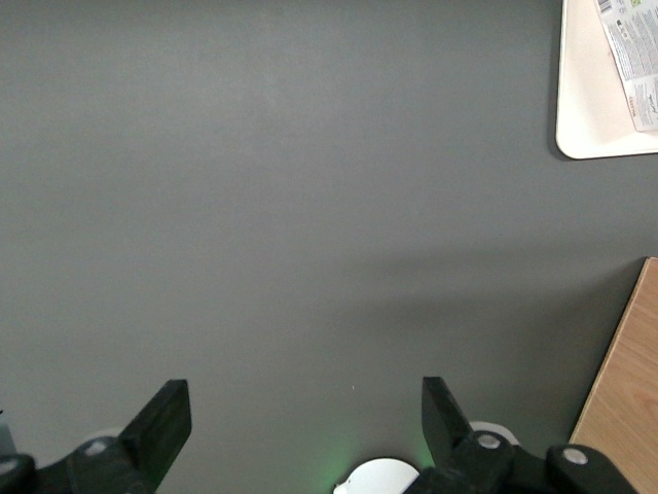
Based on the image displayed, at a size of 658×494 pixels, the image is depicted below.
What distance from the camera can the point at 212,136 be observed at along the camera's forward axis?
0.581 m

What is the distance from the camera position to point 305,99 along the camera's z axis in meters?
0.564

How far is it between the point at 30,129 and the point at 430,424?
702mm

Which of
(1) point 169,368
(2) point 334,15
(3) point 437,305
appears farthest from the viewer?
(1) point 169,368

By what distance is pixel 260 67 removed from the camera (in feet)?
1.820

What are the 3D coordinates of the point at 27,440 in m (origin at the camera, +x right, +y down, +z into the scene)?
(-0.560, 0.347, 0.732)

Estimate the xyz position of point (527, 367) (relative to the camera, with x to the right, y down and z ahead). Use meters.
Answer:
(0.325, 0.191, 0.658)

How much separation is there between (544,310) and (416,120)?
359mm

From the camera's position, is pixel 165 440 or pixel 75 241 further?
pixel 75 241

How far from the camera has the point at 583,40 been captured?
0.530 metres

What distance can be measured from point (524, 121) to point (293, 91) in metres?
0.330

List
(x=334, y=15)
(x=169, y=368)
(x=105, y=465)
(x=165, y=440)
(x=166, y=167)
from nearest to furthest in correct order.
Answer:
1. (x=105, y=465)
2. (x=165, y=440)
3. (x=334, y=15)
4. (x=166, y=167)
5. (x=169, y=368)

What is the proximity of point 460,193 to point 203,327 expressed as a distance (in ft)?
1.513

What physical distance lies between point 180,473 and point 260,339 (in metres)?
0.326

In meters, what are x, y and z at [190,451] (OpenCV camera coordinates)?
(-0.259, 0.364, 0.726)

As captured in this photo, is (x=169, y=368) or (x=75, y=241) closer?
(x=75, y=241)

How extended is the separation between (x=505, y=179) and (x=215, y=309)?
0.492 m

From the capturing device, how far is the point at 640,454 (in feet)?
1.739

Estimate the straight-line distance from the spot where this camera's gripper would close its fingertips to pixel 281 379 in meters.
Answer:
0.547

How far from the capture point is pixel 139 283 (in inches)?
25.38

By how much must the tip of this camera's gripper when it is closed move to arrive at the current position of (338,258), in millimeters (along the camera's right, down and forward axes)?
(23, -42, 459)

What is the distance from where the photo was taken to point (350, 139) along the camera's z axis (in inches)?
22.68

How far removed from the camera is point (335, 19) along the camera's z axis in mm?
535

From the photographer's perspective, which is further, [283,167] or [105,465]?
[283,167]

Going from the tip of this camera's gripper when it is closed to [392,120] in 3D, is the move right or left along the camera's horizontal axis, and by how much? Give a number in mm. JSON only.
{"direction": "right", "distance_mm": 98}

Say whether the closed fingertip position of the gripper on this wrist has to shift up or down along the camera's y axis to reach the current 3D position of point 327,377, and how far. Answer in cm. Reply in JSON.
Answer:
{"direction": "down", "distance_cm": 15.9}

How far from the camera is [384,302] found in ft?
2.090
